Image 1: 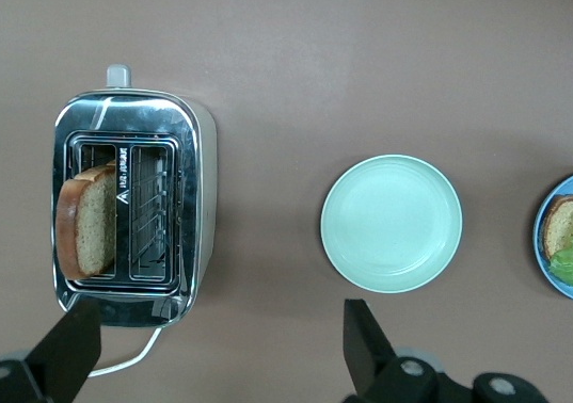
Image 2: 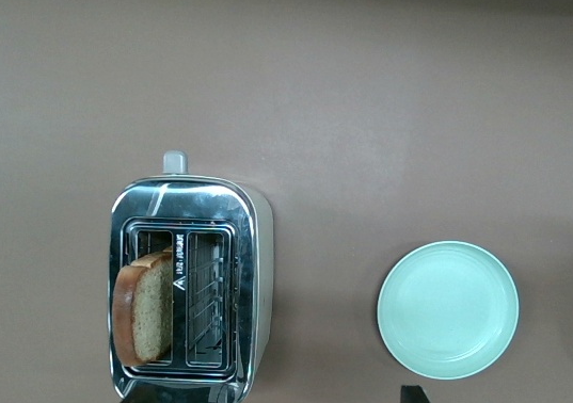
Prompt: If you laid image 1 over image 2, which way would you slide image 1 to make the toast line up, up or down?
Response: down

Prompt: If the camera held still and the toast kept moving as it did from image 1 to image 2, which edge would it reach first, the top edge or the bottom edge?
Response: the bottom edge

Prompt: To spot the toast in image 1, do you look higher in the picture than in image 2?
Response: yes

